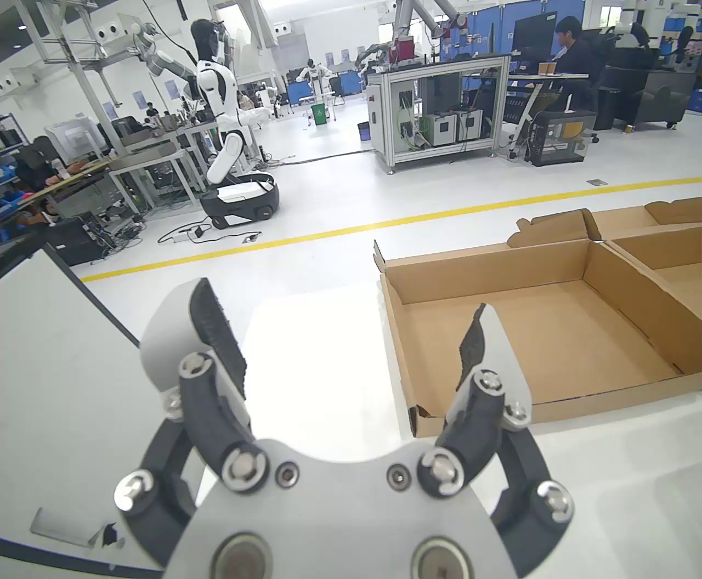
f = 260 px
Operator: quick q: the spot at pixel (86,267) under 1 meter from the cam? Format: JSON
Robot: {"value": false}
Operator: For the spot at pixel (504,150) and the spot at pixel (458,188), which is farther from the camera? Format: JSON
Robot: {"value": "spot at pixel (504,150)"}
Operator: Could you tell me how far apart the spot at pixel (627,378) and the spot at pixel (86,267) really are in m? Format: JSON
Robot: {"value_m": 3.54}
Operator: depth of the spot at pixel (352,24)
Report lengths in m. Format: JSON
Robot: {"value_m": 4.73}
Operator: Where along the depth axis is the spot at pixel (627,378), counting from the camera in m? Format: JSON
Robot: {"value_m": 0.27}
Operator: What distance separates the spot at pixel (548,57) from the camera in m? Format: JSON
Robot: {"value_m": 2.09}
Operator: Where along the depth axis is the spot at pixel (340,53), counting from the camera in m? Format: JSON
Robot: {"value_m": 5.06}
